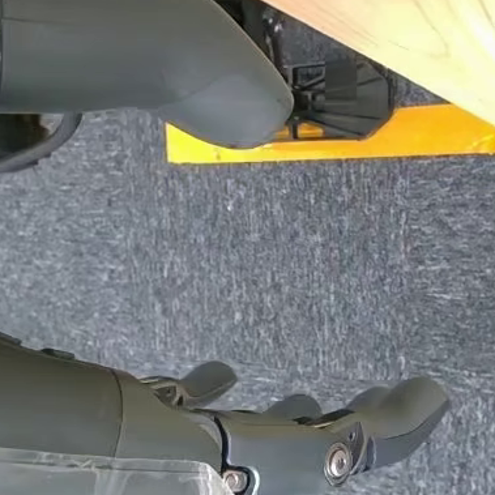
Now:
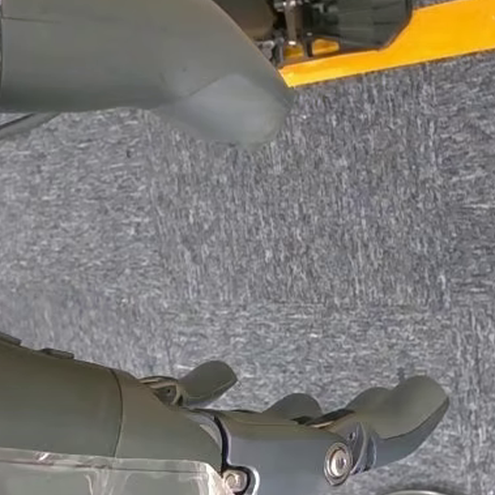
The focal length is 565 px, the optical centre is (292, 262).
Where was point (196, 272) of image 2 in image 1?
[165, 324]
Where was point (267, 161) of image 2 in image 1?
[244, 227]
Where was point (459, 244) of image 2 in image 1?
[420, 329]
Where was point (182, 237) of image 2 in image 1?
[154, 288]
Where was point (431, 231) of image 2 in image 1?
[395, 314]
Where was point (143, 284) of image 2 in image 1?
[110, 329]
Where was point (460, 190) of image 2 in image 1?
[425, 278]
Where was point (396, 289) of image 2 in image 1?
[357, 364]
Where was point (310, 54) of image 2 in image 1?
[295, 135]
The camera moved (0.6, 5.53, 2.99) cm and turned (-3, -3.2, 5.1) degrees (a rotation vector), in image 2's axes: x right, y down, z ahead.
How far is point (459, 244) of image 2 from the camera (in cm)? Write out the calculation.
In image 1: (420, 329)
Lens distortion: small
Without the rotation = (420, 329) rotated by (3, 3.2, -5.1) degrees = (457, 287)
Parallax in y = 287 − 244 = 43 px
Pixels from centre = 287 − 262 = 25 px
Depth = (focal length × move down − pixels from centre × move ahead) ÷ parallax = (565 × 5.53 − 25 × 2.99) ÷ 43 = (3124.45 − 74.75) ÷ 43 = 3049.7 ÷ 43 = 70.9 cm
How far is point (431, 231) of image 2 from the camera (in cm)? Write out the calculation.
In image 1: (395, 314)
Lens distortion: small
Without the rotation = (395, 314) rotated by (3, 3.2, -5.1) degrees = (431, 274)
Parallax in y = 274 − 231 = 43 px
Pixels from centre = 274 − 262 = 12 px
Depth = (focal length × move down − pixels from centre × move ahead) ÷ parallax = (565 × 5.53 − 12 × 2.99) ÷ 43 = (3124.45 − 35.88) ÷ 43 = 3088.57 ÷ 43 = 71.8 cm
